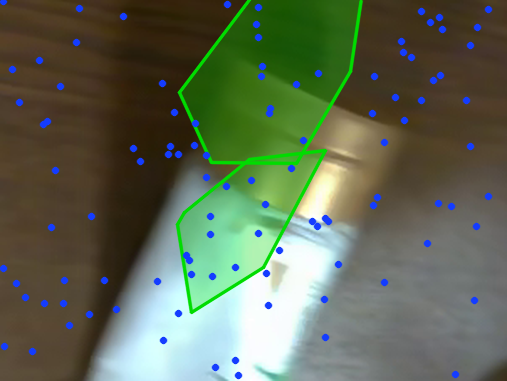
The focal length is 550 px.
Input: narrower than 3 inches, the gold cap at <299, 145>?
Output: yes
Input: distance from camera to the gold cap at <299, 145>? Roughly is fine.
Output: 5 inches
